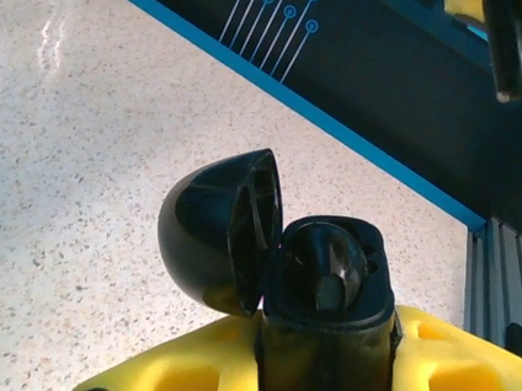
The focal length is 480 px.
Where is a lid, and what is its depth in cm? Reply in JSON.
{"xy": [222, 217], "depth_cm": 7.1}
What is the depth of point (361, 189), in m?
0.573
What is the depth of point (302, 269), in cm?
7.2
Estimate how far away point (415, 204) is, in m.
0.612
